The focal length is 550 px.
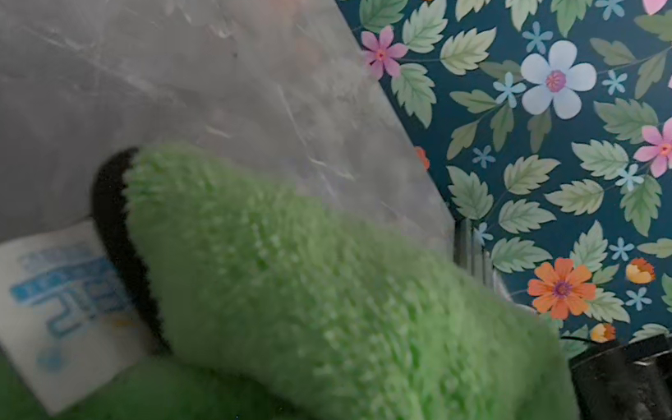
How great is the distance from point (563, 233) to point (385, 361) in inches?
25.43

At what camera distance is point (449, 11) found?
578 mm

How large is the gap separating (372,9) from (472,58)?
123mm

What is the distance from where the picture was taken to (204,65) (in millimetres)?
310

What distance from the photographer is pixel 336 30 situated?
21.40 inches

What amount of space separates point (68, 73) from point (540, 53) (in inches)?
19.31

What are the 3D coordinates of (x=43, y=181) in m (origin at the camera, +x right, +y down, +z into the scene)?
(-0.092, -0.010, 0.197)

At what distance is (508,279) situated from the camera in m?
0.694

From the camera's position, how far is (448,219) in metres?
0.631

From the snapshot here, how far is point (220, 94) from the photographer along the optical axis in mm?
311

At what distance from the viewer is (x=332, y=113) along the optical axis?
0.447m

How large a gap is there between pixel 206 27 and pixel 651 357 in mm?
355

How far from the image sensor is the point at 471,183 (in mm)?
652

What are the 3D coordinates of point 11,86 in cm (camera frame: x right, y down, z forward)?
(-10.5, -4.0, 20.1)

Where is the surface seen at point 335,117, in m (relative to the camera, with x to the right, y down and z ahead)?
(0.002, -0.071, 0.450)

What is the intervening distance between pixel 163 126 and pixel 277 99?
0.119 metres

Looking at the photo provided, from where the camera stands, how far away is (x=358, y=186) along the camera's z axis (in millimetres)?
434
